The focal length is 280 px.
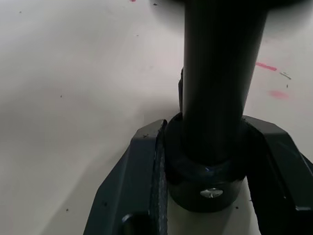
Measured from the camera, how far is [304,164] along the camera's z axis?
65 mm

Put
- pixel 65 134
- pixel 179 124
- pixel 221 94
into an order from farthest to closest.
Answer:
1. pixel 65 134
2. pixel 179 124
3. pixel 221 94

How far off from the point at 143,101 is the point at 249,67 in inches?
2.85

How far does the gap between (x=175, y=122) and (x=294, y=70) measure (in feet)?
0.271

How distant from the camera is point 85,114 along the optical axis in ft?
0.410

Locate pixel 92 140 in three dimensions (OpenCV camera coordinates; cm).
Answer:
(-2.6, 0.9, 11.7)

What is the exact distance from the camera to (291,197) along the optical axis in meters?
0.059

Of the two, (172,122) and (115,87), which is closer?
(172,122)

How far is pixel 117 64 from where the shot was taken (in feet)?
0.464

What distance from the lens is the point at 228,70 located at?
0.058 meters

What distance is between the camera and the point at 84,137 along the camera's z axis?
11.8 centimetres

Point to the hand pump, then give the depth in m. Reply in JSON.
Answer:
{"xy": [222, 71], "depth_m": 0.059}

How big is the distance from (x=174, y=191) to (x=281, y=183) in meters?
0.035

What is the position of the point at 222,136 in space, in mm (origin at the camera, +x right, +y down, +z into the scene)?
(17, 5, 72)

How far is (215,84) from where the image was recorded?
6.2 centimetres

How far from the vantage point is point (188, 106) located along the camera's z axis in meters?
0.071

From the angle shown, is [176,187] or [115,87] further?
[115,87]
